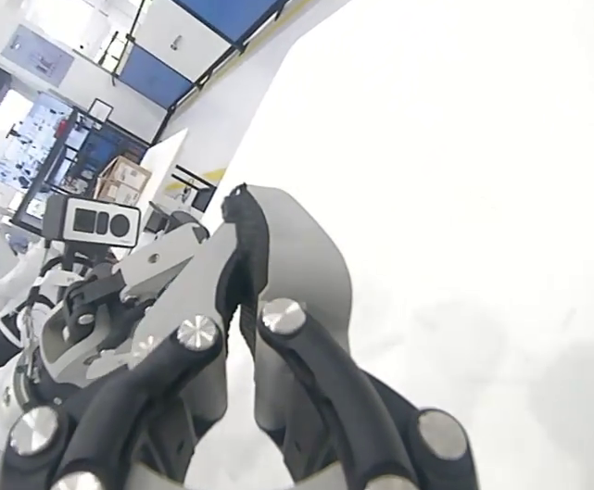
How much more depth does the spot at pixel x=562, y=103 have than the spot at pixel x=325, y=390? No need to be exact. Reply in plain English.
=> 178mm farther.
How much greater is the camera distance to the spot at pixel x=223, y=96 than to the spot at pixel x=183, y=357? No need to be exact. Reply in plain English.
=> 3471mm behind.
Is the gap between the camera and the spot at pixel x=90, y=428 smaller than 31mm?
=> No.
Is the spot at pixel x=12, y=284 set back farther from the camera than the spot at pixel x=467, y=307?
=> Yes.
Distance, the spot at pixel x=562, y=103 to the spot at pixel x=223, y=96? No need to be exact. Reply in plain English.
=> Best guess: 3596mm.
